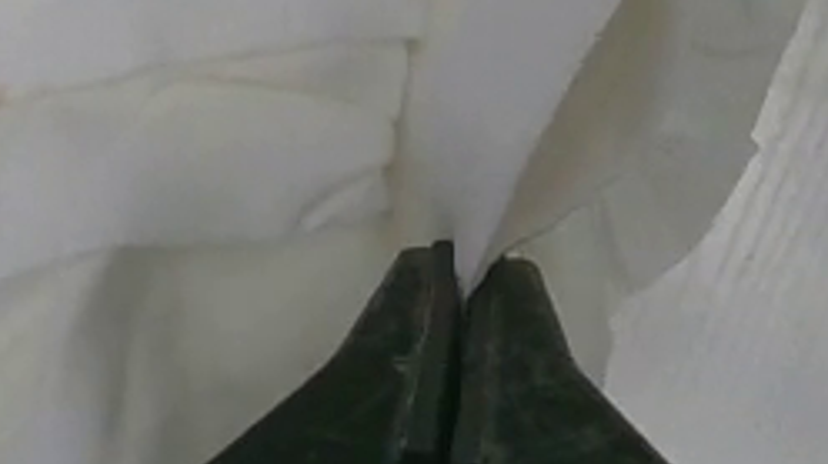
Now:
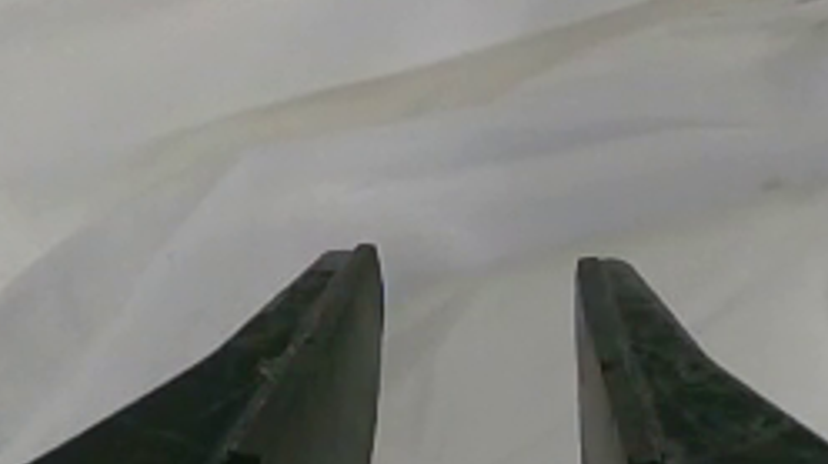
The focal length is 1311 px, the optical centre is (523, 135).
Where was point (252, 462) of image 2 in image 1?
on the gripper
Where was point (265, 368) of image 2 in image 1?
on the gripper
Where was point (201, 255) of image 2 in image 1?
out of view
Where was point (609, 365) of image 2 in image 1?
on the gripper
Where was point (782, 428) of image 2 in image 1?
on the gripper
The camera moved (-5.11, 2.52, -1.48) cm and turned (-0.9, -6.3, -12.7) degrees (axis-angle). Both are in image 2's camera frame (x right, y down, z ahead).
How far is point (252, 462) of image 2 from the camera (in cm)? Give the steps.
In image 1: it moves with the camera, so can't triangulate
Depth by eye ≈ 8.6 cm
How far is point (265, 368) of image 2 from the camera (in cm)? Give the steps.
In image 1: it moves with the camera, so can't triangulate
Depth by eye ≈ 10.5 cm
